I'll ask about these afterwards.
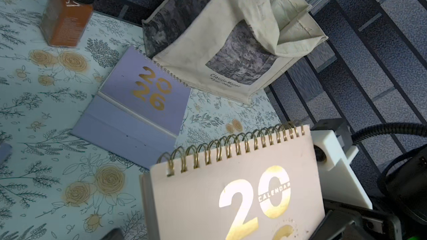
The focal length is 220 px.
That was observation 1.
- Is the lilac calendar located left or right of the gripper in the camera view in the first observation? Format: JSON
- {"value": "left"}
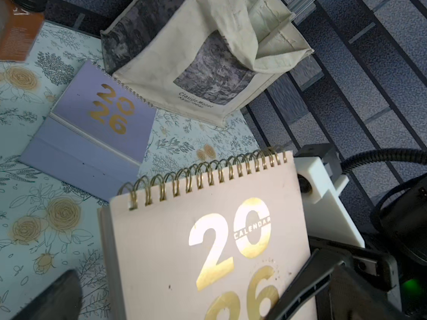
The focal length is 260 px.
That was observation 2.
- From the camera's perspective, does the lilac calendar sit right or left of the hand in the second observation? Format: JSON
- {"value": "left"}
